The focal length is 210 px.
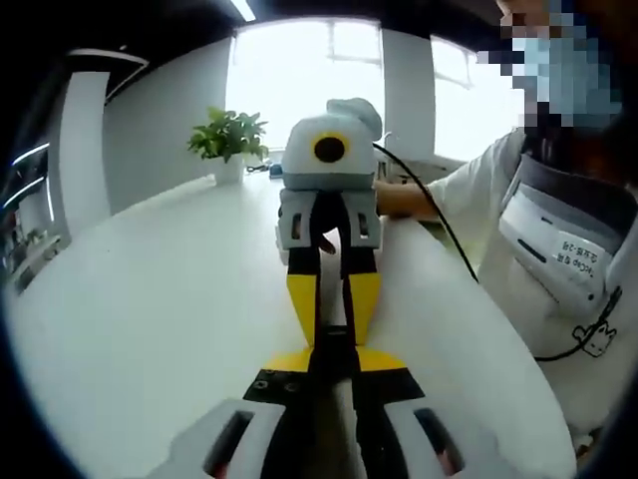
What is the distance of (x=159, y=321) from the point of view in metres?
0.145

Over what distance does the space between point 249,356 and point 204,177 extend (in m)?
1.592

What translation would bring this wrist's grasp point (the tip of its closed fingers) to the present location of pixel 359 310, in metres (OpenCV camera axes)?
(0.023, -0.012, 0.010)

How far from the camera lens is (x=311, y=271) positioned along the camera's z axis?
5.66 inches

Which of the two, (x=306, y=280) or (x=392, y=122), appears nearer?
(x=306, y=280)

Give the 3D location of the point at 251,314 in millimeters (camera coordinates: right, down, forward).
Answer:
(-66, 54, 167)

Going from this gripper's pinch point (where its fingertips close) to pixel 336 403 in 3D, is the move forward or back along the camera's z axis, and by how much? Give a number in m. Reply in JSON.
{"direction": "back", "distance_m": 0.024}

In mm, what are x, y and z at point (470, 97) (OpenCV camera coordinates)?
(1731, -1891, 1618)

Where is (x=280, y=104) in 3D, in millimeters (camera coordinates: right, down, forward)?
(-515, -1587, 1835)

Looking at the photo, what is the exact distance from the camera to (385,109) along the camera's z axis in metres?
1.832

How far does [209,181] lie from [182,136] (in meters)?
1.649

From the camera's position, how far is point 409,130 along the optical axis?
193.1 centimetres

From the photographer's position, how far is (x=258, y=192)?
0.616 meters

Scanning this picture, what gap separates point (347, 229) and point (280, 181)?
0.719m

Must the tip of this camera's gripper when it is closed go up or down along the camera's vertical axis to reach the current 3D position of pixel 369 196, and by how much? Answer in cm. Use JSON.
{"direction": "up", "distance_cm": 10.0}

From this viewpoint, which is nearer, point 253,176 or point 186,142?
point 253,176

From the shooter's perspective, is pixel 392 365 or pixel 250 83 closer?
pixel 392 365

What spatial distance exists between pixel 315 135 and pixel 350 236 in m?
0.084

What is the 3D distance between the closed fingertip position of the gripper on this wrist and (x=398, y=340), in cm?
6.0

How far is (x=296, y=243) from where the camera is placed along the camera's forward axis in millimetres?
154

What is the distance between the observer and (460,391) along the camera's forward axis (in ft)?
0.314

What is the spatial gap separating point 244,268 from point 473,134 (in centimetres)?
287.7

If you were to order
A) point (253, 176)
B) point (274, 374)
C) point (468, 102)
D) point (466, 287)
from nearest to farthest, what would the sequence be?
point (274, 374)
point (466, 287)
point (253, 176)
point (468, 102)

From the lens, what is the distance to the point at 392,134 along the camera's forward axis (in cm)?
196.2

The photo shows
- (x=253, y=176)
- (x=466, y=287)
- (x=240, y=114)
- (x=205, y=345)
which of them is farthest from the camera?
(x=253, y=176)

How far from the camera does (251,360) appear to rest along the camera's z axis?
0.127m

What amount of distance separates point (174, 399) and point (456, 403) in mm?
181
